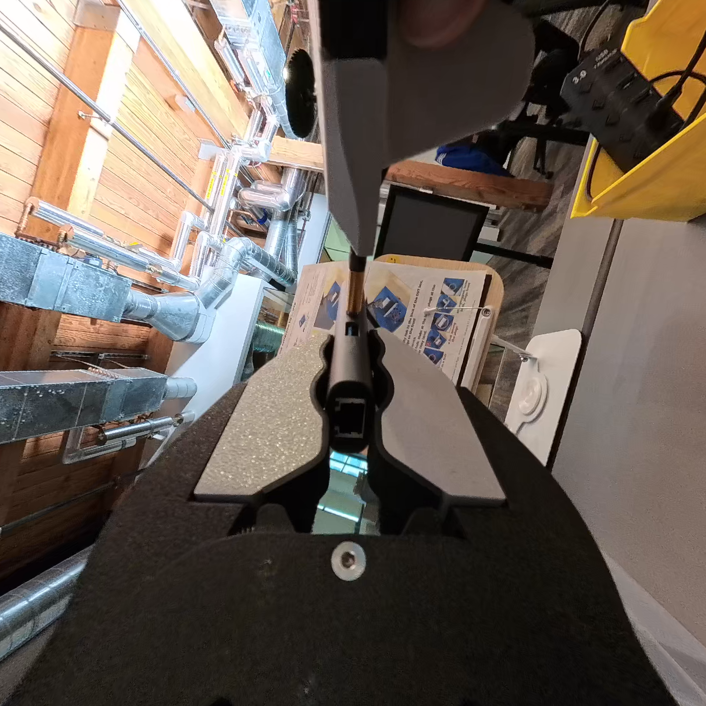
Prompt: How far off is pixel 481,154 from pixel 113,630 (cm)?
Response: About 357.1 centimeters

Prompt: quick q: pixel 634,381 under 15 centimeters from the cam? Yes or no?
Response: No

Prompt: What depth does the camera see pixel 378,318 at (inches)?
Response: About 20.2 inches

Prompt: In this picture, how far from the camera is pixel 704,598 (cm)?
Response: About 20.3 centimeters

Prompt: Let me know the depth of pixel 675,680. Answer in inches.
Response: About 6.1 inches

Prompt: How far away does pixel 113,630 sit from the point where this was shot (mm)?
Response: About 42 millimeters

